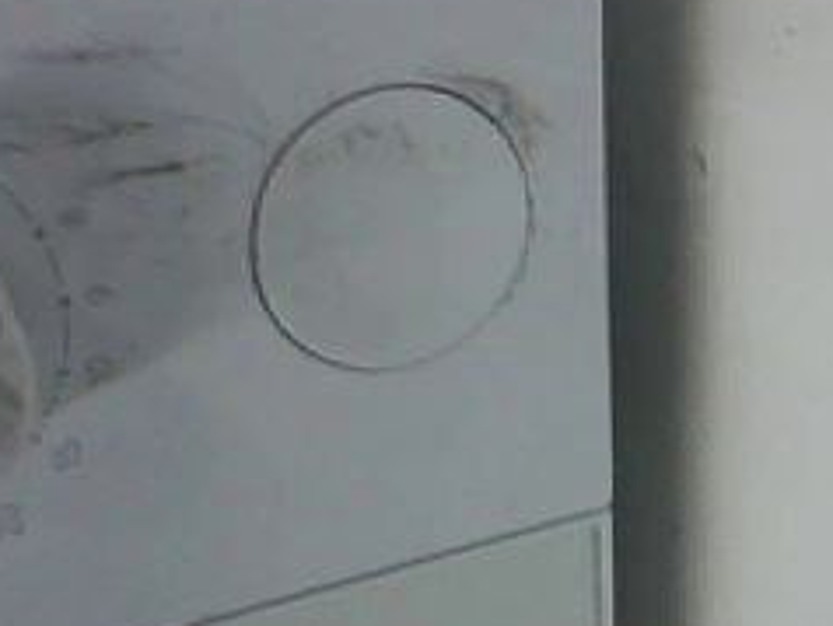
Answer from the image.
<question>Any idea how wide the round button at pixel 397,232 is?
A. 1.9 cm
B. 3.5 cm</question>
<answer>B</answer>
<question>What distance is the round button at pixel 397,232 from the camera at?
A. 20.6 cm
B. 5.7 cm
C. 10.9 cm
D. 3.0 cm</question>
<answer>A</answer>
